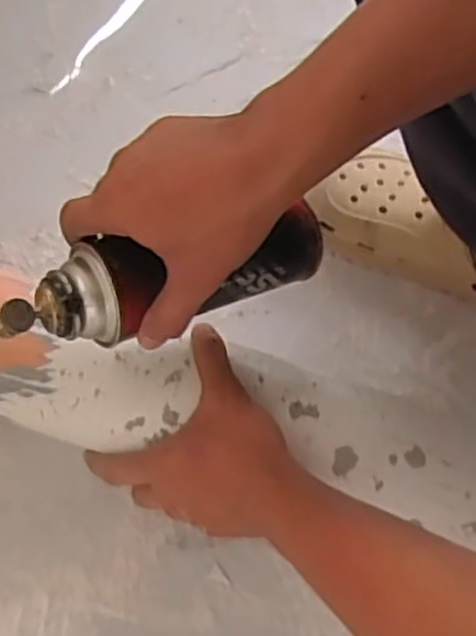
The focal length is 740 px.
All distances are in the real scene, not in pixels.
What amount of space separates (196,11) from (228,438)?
1.700ft

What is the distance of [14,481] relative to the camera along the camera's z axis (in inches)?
23.00

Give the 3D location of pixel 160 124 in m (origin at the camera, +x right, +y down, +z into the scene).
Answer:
(-0.044, -0.109, 0.407)

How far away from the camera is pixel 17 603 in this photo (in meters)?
0.544

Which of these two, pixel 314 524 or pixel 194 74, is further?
pixel 194 74

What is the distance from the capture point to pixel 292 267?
0.498 meters

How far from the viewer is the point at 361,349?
66.3 cm

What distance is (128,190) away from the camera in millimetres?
383

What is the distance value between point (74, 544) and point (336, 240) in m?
0.339

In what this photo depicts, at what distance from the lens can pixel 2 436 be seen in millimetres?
595

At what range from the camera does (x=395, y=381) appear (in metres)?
0.662

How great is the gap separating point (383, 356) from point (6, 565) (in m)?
0.351

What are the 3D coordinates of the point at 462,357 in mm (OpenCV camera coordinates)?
(190, 31, 686)

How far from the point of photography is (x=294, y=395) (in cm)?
53.1

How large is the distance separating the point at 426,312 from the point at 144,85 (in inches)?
13.74

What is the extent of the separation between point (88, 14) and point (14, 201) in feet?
0.832

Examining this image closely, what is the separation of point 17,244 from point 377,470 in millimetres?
367

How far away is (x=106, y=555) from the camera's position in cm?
57.3

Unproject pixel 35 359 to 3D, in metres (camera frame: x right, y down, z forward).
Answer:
(-0.143, 0.028, 0.511)
